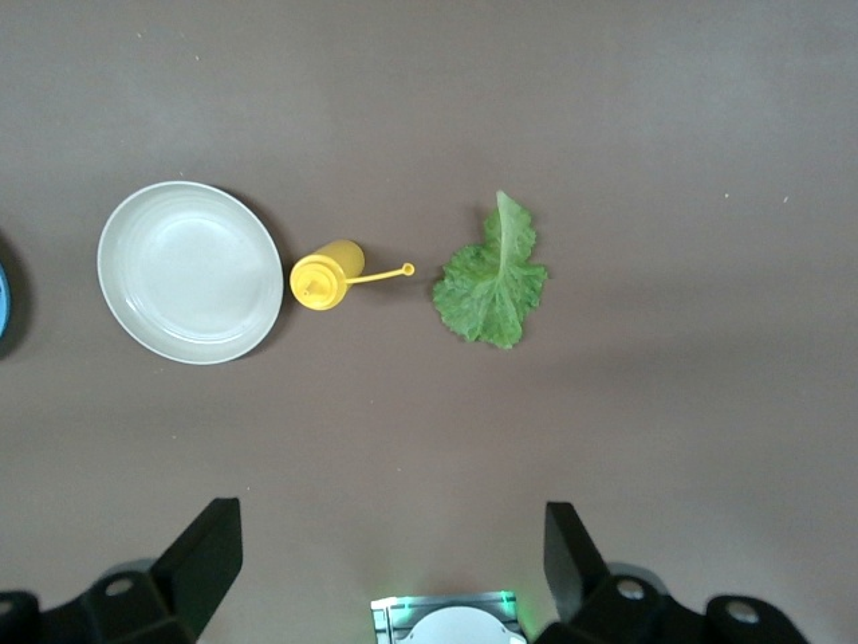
Planning a pinch grasp on the cream plate: how wide is it? Answer in centimetres. Leave out the unit. 19.9
Which is the more distant of the yellow squeeze bottle and the cream plate? cream plate
If I drew a straight line from the cream plate near (189, 260) to the yellow squeeze bottle near (326, 274), how long would it be? Answer in centimetres. Leave out the unit. 23.2
